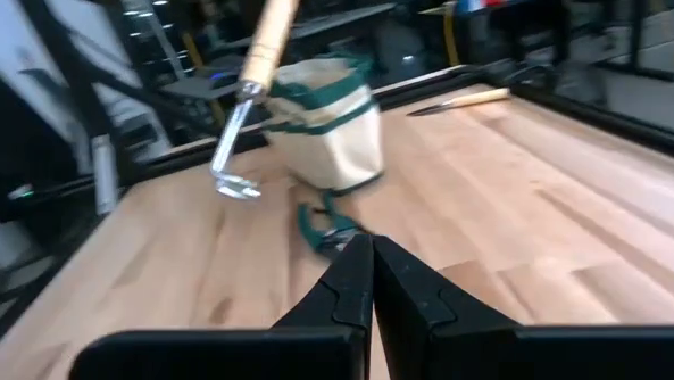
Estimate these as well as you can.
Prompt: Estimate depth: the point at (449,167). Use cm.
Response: 47.2 centimetres, roughly.

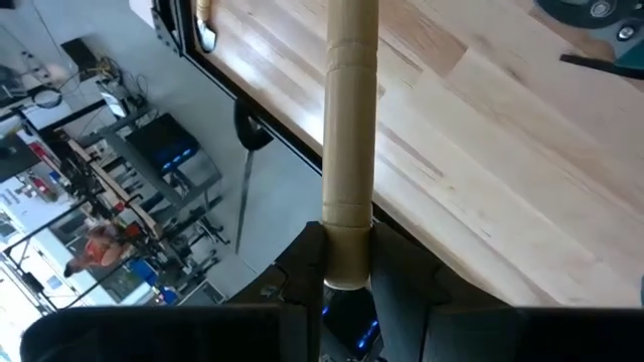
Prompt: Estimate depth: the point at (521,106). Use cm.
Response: 27.9 centimetres, roughly.

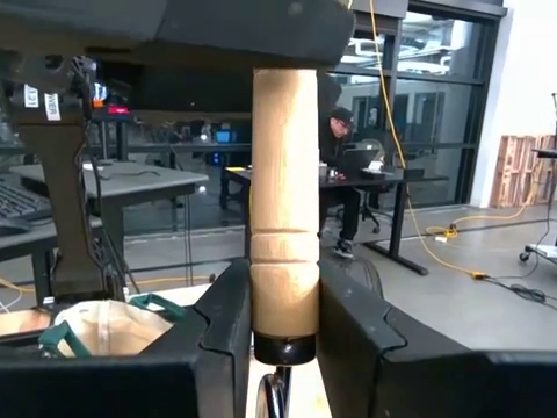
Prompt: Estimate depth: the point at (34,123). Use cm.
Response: 37.5 centimetres, roughly.

